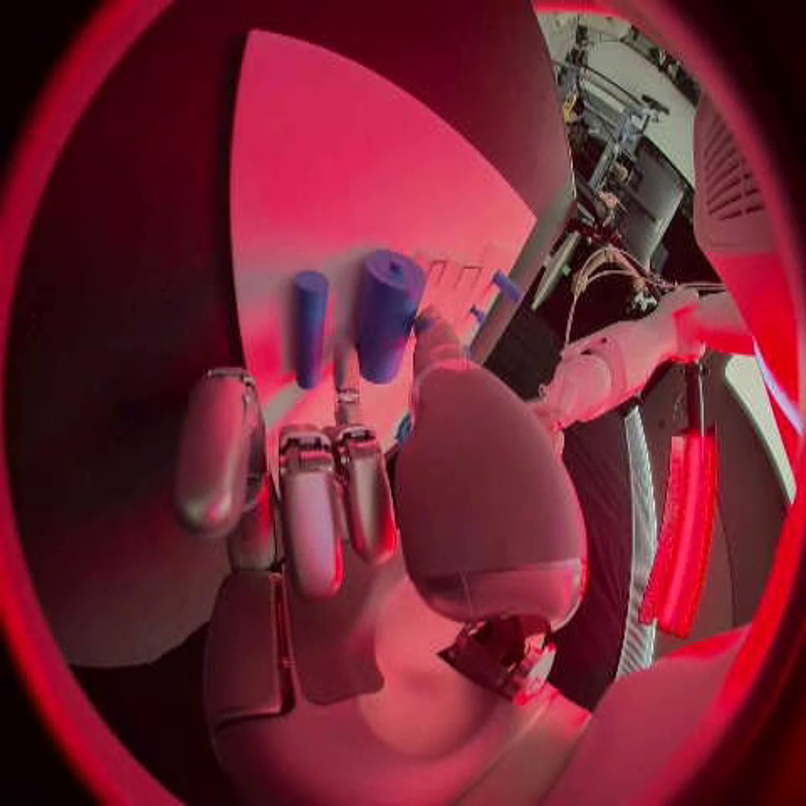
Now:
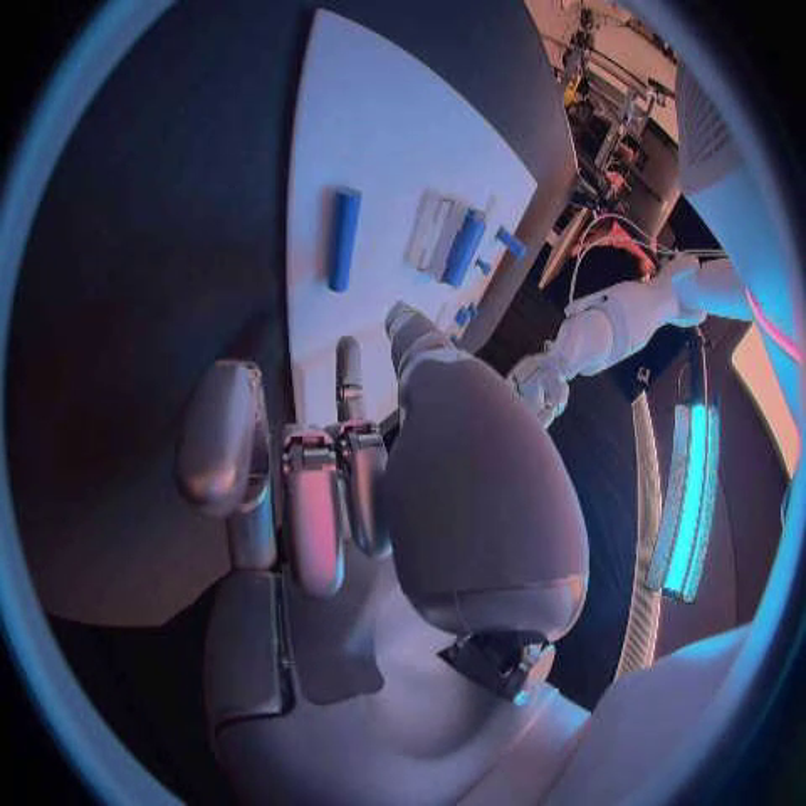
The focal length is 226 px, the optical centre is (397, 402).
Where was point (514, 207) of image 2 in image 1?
[511, 247]
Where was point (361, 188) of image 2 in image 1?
[331, 267]
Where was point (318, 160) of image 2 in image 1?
[270, 246]
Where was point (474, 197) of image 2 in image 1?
[469, 248]
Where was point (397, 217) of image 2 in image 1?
hidden
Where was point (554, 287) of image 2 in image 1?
[548, 309]
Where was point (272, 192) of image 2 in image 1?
[218, 293]
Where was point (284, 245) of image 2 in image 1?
[242, 347]
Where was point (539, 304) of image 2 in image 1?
[533, 326]
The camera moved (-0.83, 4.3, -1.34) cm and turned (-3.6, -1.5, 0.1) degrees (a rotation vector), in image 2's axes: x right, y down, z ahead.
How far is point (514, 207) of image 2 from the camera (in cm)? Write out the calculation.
Same point in image 1: (511, 247)
Lens distortion: too large to triangulate
Estimated depth ≈ 25.7 cm
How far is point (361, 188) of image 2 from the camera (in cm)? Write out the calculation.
Same point in image 1: (331, 267)
Lens distortion: too large to triangulate
Estimated depth ≈ 11.1 cm
